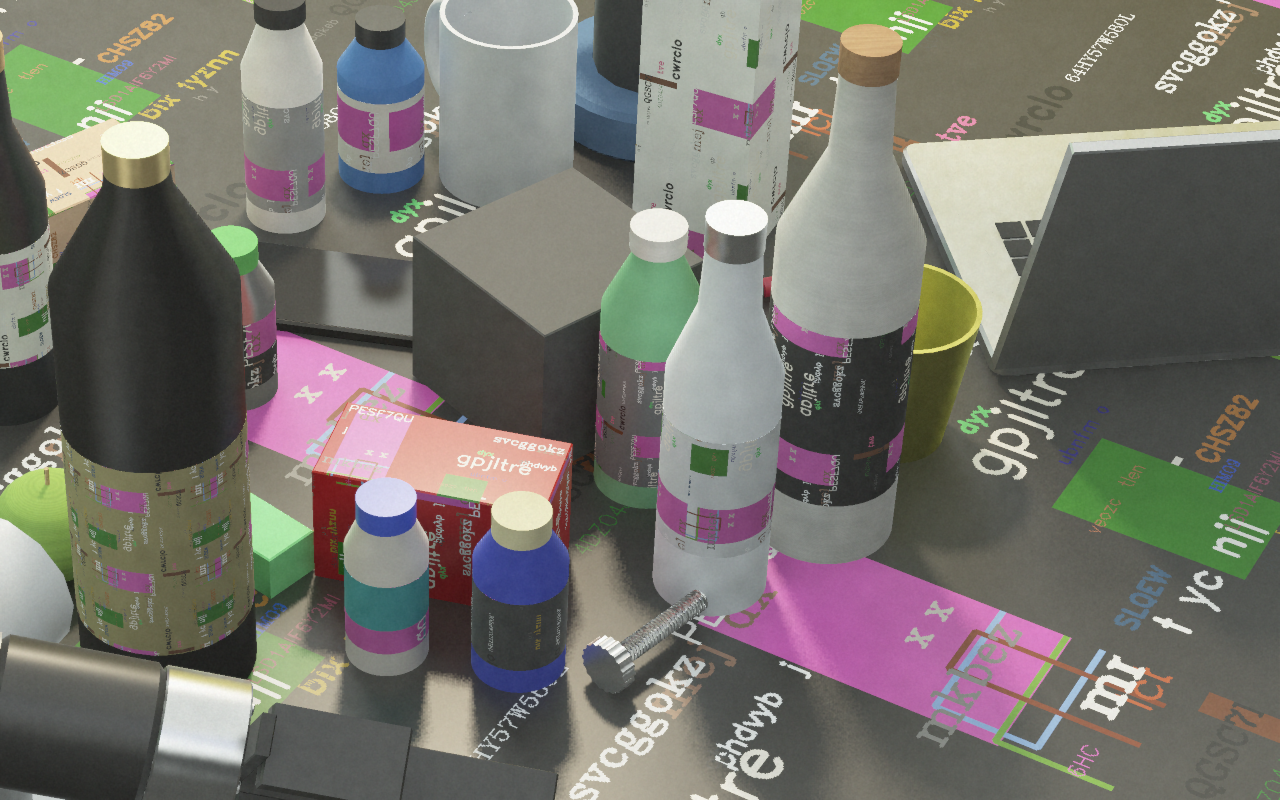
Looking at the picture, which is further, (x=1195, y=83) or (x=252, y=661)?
(x=1195, y=83)

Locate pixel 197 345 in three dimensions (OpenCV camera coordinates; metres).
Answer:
(-0.201, -0.025, 1.418)

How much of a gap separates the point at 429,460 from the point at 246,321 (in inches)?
6.51

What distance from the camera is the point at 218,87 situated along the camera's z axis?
1997 mm

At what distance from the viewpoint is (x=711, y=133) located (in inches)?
71.39

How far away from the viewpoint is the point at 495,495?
5.183 ft

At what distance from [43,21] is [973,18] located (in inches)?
24.34

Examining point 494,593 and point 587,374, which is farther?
point 587,374

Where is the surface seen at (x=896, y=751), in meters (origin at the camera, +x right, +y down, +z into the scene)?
(0.127, 0.174, 1.549)

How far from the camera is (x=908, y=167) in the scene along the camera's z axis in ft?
6.377

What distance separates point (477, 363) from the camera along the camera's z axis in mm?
1709

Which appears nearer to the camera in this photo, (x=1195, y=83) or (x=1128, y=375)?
(x=1128, y=375)

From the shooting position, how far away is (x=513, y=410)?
5.571ft

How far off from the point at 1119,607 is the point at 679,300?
28.3cm

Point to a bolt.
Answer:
(620, 656)

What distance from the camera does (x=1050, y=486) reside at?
1717 millimetres

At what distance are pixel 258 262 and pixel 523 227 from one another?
146 mm

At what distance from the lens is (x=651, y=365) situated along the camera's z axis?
5.339 ft
